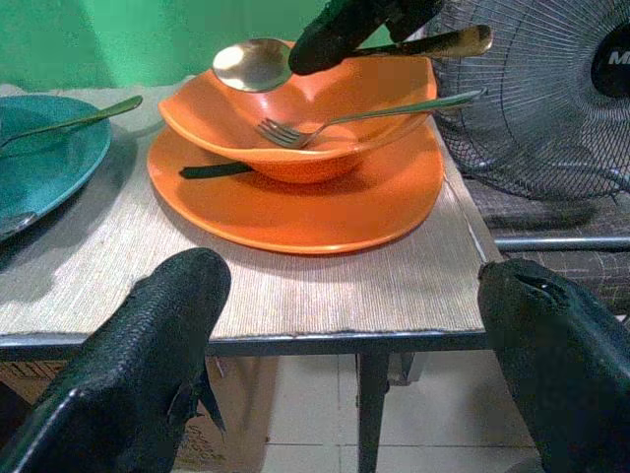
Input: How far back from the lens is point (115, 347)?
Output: Around 0.061 m
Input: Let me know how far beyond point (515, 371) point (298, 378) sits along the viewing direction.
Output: Around 0.756 m
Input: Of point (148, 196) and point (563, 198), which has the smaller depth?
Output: Point (148, 196)
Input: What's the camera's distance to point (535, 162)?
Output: Around 0.597 m
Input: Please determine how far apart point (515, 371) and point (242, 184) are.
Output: Around 0.229 m
